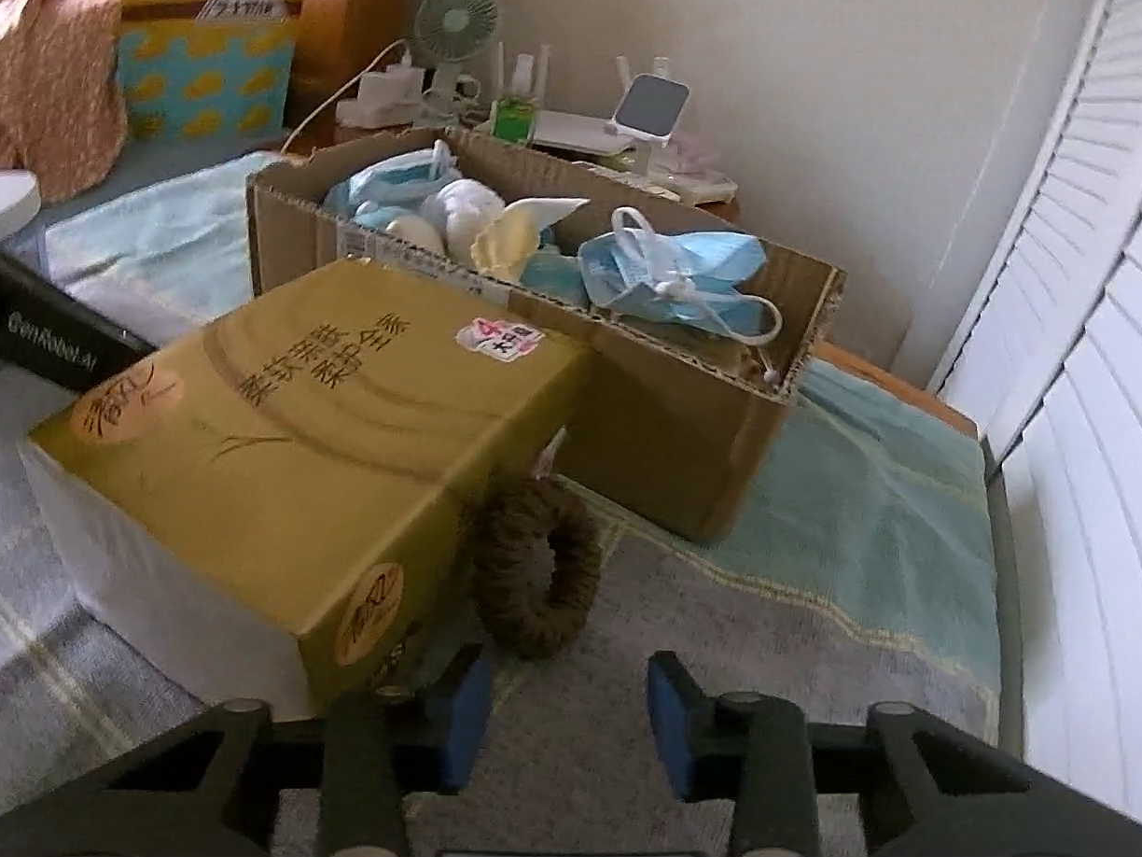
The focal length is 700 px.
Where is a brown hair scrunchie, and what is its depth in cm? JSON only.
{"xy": [535, 513], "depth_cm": 17.5}
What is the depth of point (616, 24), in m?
0.774
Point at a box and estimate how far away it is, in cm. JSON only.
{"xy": [265, 500], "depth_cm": 12.9}
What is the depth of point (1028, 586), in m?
0.261
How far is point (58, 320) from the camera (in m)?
0.133
